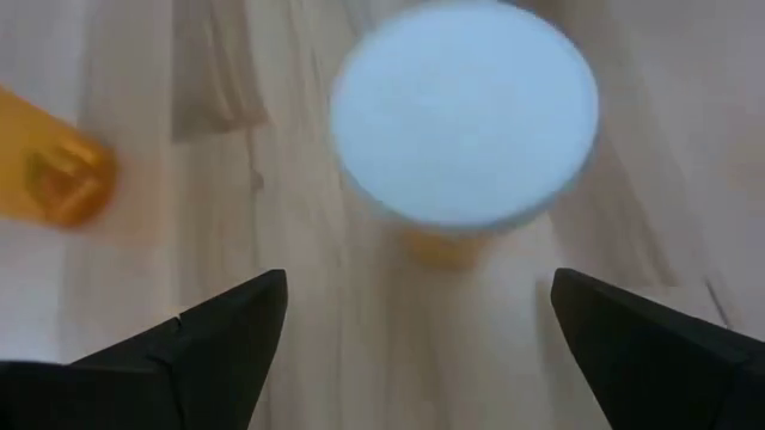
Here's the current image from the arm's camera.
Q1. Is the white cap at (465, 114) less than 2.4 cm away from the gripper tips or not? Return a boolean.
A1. False

